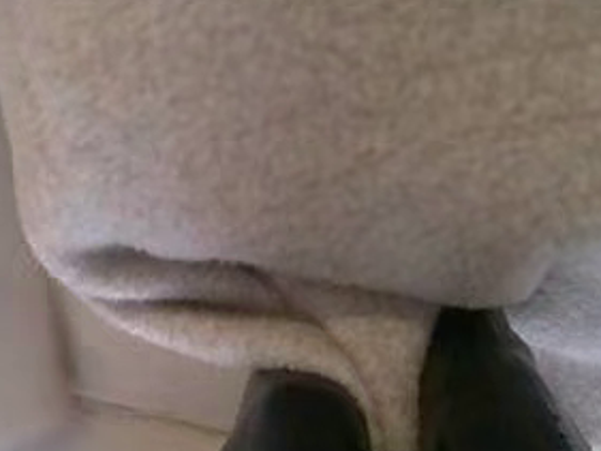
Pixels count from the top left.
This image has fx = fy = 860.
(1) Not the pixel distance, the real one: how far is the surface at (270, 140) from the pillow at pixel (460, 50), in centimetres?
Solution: ~1.6cm
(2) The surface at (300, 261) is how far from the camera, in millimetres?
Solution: ~73mm
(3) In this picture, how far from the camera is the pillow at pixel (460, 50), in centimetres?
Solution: ~6.3cm
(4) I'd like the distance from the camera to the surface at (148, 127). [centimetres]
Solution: ~6.7cm
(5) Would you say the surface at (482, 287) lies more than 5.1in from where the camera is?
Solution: No
